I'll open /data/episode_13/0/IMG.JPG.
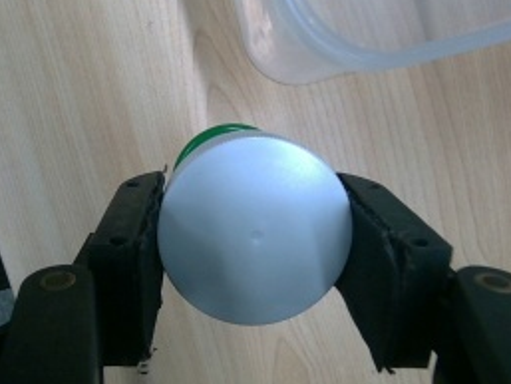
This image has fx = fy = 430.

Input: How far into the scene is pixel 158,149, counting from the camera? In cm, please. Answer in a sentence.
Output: It's roughly 22.8 centimeters from the lens.
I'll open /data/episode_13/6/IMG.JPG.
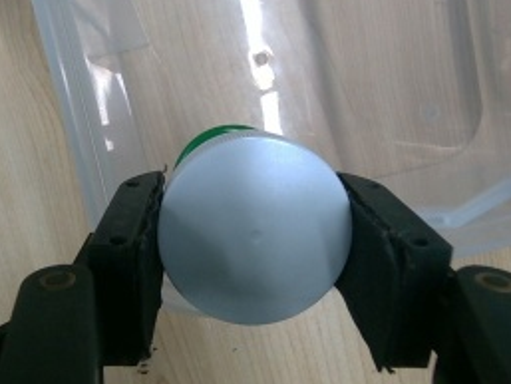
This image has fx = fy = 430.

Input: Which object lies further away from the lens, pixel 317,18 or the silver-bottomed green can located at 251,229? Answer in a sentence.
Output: The more distant is pixel 317,18.
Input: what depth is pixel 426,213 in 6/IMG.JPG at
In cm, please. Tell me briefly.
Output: About 23.9 centimeters from the camera.
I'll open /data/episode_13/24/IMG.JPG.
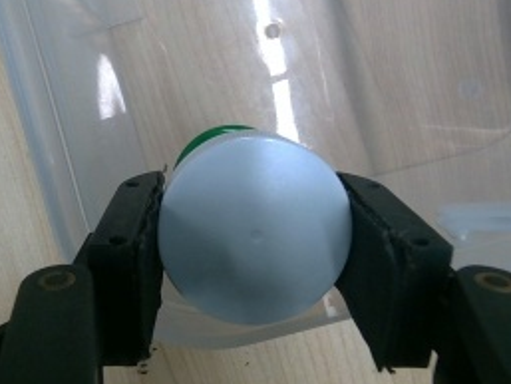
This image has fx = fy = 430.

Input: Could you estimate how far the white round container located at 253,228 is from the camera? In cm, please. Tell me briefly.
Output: 8.7 centimeters from the camera.
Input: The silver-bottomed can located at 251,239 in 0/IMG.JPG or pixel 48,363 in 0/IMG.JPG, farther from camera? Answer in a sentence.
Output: The silver-bottomed can located at 251,239 in 0/IMG.JPG is more distant.
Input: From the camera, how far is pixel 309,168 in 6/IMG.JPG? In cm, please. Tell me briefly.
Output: Looks like 8.9 centimeters.
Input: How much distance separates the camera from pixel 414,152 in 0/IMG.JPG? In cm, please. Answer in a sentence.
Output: It's about 25.3 centimeters away.
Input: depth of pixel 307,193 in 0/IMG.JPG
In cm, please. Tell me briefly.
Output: 8.8 centimeters.
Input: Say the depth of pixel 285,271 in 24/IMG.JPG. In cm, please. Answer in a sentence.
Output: The depth is 8.9 centimeters.
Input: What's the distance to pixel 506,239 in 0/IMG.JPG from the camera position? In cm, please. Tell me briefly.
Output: Estimated at 27.0 centimeters.
